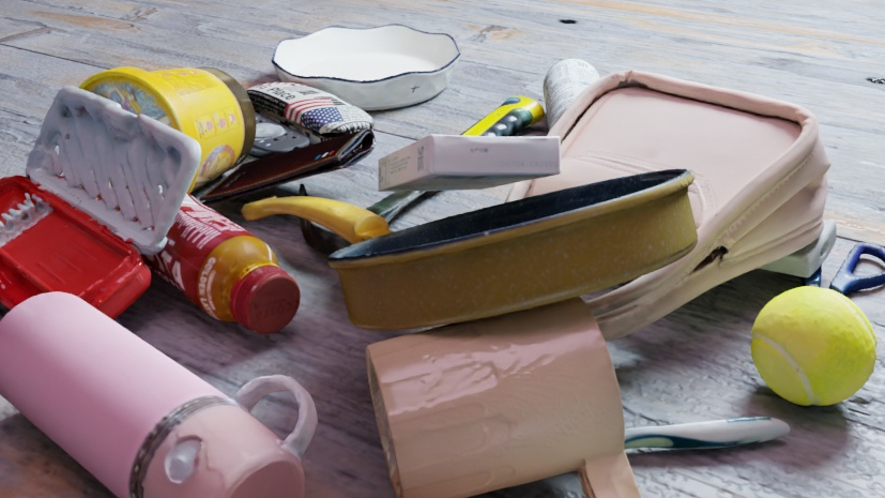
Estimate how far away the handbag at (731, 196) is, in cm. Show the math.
Edges: (508, 198), (829, 162)
Real size ~ 21.7 cm
Size in pixels = sqrt((829 - 508)**2 + (198 - 162)**2) = 323 px
Focal length ~ 980 px
Distance from the camera = focal length * real size / size in pixels = 980 * 21.7 / 323 = 65.8 cm
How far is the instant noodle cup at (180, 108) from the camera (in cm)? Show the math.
Edges: (117, 67), (231, 168)
Real size ~ 12.4 cm
Size in pixels = sqrt((231 - 117)**2 + (168 - 67)**2) = 152 px
Distance from the camera = focal length * real size / size in pixels = 980 * 12.4 / 152 = 79.9 cm
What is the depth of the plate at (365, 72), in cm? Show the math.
Edges: (271, 62), (459, 54)
Real size ~ 20.4 cm
Size in pixels = sqrt((459 - 271)**2 + (62 - 54)**2) = 188 px
Distance from the camera = focal length * real size / size in pixels = 980 * 20.4 / 188 = 106.3 cm
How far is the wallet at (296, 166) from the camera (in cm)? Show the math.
Edges: (196, 196), (373, 145)
Real size ~ 14.7 cm
Size in pixels = sqrt((373 - 196)**2 + (196 - 145)**2) = 184 px
Distance from the camera = focal length * real size / size in pixels = 980 * 14.7 / 184 = 78.3 cm
